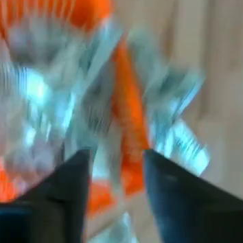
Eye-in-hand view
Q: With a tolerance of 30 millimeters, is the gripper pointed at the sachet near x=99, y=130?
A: yep
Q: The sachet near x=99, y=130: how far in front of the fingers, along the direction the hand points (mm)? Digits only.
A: 52
